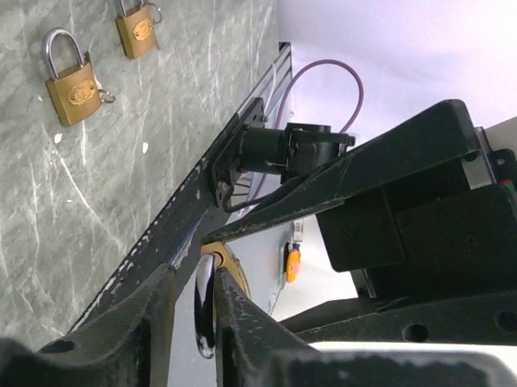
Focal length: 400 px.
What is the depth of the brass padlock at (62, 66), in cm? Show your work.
True size ≈ 5.5 cm
Opposite edges: (45, 38), (90, 114)
Size in the image = √((90 - 45)² + (114 - 38)²) = 88 px
Distance = focal length · true size / size in the image = 400 · 5.5 / 88 = 25.0 cm
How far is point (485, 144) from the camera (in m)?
0.162
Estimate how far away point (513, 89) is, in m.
0.631
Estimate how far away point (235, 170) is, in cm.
56.0
